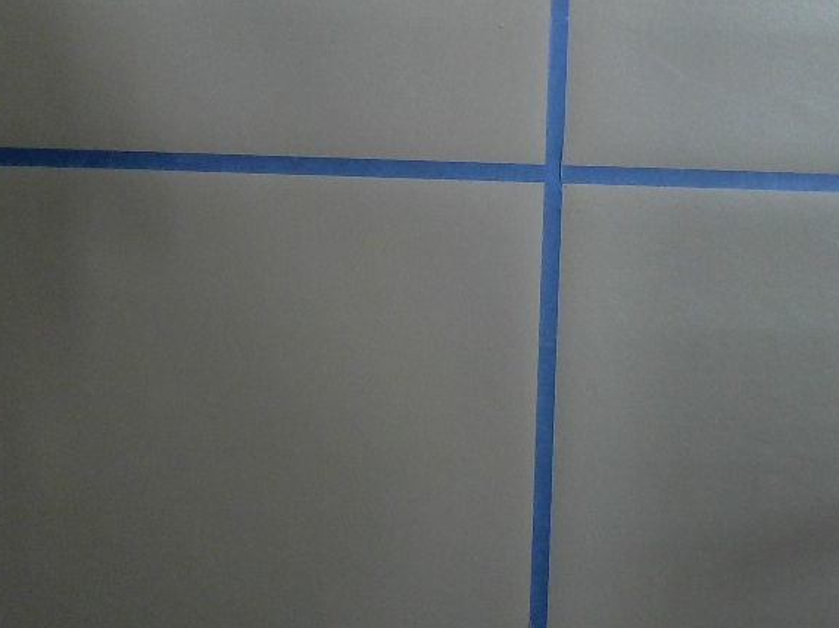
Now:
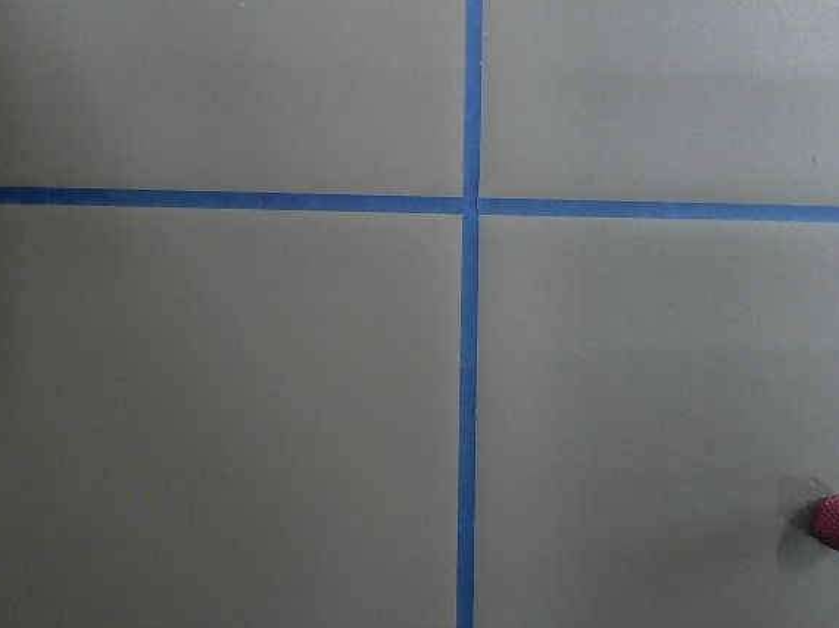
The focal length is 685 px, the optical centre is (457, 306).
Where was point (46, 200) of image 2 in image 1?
[110, 164]
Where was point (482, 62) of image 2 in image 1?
[569, 18]
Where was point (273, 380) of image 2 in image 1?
[343, 355]
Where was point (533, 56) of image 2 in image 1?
[625, 11]
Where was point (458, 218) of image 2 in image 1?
[540, 186]
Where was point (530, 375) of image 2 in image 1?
[613, 356]
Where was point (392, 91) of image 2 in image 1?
[471, 50]
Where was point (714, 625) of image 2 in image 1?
[802, 622]
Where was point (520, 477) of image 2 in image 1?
[600, 462]
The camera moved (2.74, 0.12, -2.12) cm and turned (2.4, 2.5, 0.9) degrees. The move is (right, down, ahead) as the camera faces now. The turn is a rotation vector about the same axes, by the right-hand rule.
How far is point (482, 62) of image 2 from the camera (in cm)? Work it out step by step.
In image 1: (569, 18)
Lens distortion: small
Corrected for the turn = (569, 18) rotated by (-2.4, -2.5, -0.9) degrees = (533, 51)
Parallax in x = 533 - 482 = 51 px
Pixels from centre = 533 - 457 = 76 px
Depth = (focal length · move right - pixels from centre · move ahead) / parallax = (685 · 2.74 - 76 · (-2.12)) / 51 = (1876.9 - (-161.12)) / 51 = 2038.02 / 51 = 40.0 cm
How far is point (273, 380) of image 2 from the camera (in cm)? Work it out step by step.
In image 1: (343, 355)
Lens distortion: small
Corrected for the turn = (343, 355) rotated by (-2.4, -2.5, -0.9) degrees = (313, 387)
Parallax in x = 313 - 273 = 40 px
Pixels from centre = 313 - 457 = -144 px
Depth = (focal length · move right - pixels from centre · move ahead) / parallax = (685 · 2.74 - (-144) · (-2.12)) / 40 = (1876.9 - 305.28) / 40 = 1571.62 / 40 = 39.3 cm
